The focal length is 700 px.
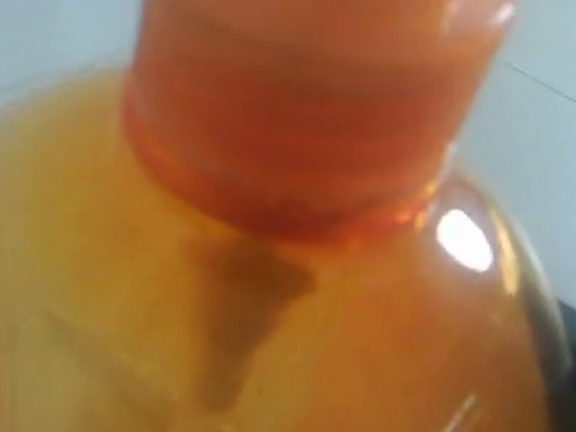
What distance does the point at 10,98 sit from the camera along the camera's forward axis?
43.1 centimetres

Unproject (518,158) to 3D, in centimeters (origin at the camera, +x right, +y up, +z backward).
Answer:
(15.6, 4.0, -49.1)

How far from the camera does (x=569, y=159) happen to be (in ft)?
1.645

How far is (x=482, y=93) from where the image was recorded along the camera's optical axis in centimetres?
54.9

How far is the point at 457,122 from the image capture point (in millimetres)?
515

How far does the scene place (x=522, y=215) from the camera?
44.5cm

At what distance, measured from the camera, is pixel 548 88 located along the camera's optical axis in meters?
0.575

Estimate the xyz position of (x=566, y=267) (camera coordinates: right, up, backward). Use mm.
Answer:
(156, -28, -417)

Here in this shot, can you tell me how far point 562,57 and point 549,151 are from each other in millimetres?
160

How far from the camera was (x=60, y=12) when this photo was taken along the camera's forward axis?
0.438 meters

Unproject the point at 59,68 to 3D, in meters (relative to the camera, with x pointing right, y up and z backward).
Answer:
(-0.157, 0.101, -0.465)

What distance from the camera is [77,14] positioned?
450 millimetres

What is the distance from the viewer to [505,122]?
523 mm
